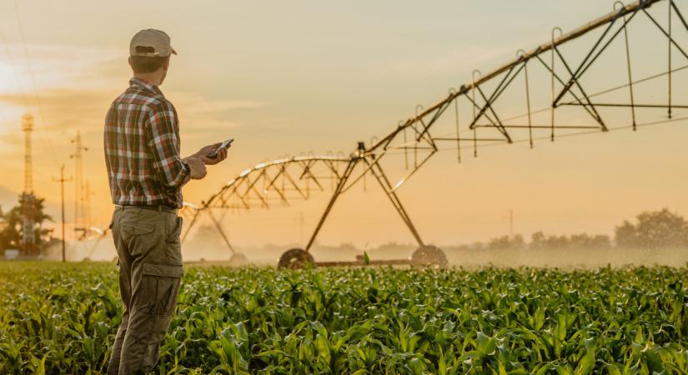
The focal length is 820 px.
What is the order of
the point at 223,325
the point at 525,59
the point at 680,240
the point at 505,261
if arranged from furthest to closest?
the point at 680,240
the point at 505,261
the point at 525,59
the point at 223,325

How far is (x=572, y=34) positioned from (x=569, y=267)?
23.8ft

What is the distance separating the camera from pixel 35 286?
19.0 m

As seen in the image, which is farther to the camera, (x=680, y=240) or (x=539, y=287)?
(x=680, y=240)

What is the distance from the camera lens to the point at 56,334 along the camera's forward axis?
833 centimetres

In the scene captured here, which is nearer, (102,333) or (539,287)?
(102,333)

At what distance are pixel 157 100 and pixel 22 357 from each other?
4.10 meters

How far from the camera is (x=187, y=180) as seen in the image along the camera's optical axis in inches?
216

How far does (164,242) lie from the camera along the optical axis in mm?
5605

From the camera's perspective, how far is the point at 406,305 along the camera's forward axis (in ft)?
30.2

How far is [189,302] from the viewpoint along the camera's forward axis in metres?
10.5

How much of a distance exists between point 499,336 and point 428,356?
60cm

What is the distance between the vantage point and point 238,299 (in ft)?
29.9

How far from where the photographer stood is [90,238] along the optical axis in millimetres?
68438

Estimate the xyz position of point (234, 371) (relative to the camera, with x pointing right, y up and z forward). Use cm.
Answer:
(-83, -140, 622)

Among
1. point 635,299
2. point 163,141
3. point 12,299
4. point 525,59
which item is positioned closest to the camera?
point 163,141

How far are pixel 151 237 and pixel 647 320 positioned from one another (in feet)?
17.6

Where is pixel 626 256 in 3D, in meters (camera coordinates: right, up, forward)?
(10.46, -2.55, 30.25)

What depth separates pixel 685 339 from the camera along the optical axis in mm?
8117

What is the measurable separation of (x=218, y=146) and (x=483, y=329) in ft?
10.1

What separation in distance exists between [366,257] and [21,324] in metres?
4.09

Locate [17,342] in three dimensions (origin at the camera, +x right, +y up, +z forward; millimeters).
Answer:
(-3469, -1650, 8672)

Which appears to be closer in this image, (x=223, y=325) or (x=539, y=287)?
(x=223, y=325)
